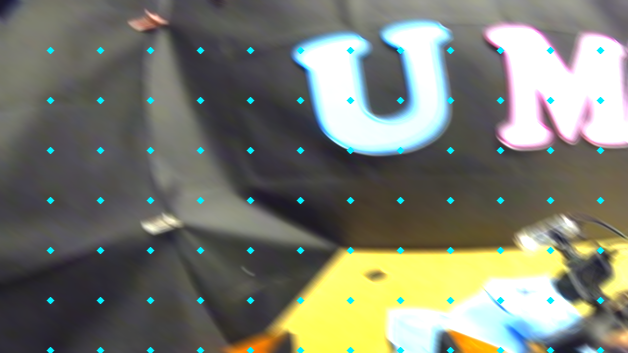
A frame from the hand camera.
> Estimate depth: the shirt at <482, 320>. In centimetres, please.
40
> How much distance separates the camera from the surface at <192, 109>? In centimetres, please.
78
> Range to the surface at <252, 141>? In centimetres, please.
79
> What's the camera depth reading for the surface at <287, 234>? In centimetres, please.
84
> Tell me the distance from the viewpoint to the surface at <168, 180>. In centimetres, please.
73
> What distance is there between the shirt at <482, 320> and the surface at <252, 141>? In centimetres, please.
74
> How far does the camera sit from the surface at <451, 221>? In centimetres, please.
65
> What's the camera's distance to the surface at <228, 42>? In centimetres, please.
72
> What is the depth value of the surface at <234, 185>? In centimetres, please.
83
